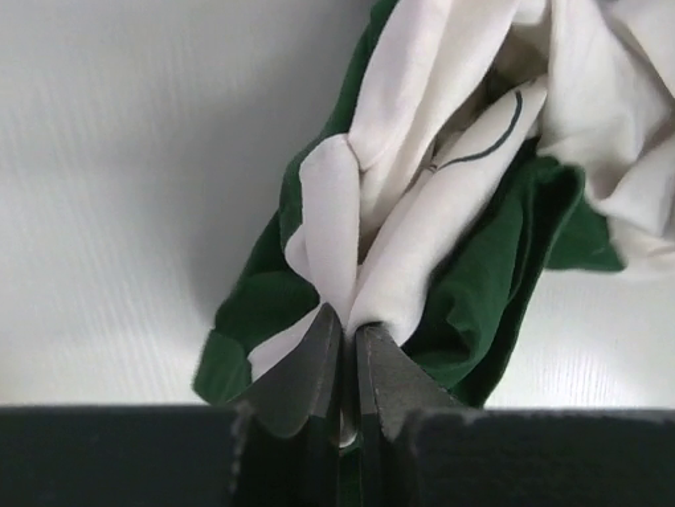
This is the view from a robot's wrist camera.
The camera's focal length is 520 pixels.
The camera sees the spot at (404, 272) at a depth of 5.6 inches.
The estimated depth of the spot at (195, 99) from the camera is 9.6 inches.
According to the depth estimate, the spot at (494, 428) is 1.3 inches from the camera.
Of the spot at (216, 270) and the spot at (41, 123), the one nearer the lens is the spot at (41, 123).
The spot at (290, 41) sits 9.7 inches from the camera.
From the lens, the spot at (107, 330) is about 10.4 inches away.
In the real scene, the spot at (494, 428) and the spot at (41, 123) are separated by 10.0 inches, point to point.
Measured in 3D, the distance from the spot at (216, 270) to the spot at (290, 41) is 4.7 inches.
